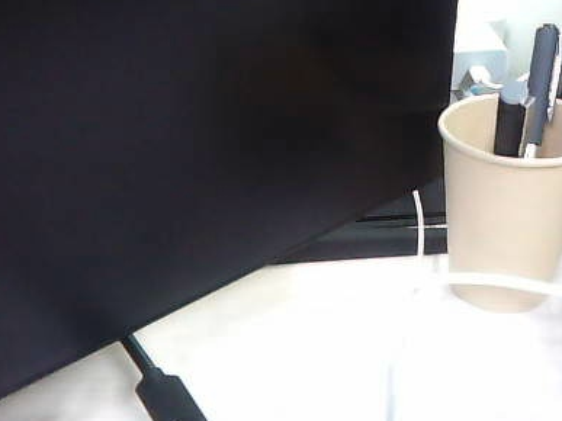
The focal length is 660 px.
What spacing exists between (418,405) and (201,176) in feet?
0.440

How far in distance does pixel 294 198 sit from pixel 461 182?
7.9 centimetres

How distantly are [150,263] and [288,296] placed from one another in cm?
10.9

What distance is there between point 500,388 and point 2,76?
229 millimetres

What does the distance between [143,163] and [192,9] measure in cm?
5.5

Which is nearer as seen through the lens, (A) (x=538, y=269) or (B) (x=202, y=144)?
(B) (x=202, y=144)

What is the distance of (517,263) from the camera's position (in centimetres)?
30.7

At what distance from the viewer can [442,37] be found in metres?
0.301

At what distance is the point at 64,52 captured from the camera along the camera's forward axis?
0.202 metres

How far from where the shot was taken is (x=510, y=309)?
1.062 feet

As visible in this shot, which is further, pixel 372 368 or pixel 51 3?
pixel 372 368

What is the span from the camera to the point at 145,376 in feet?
0.919

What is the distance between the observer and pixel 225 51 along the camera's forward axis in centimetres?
23.6

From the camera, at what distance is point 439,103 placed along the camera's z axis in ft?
1.057

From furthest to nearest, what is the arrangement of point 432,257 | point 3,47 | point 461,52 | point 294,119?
1. point 461,52
2. point 432,257
3. point 294,119
4. point 3,47

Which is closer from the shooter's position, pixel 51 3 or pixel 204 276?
pixel 51 3

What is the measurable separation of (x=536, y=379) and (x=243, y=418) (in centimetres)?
13.0

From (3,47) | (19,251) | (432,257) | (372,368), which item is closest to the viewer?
(3,47)

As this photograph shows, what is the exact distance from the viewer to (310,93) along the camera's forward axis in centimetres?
26.8

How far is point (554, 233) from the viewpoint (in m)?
0.300

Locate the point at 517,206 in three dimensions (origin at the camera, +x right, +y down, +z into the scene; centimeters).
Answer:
(10.6, -0.2, 28.9)

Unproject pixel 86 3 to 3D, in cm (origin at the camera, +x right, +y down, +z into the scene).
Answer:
(-5.7, -6.1, 20.0)

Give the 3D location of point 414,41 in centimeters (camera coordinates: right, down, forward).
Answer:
(6.0, -7.5, 29.2)
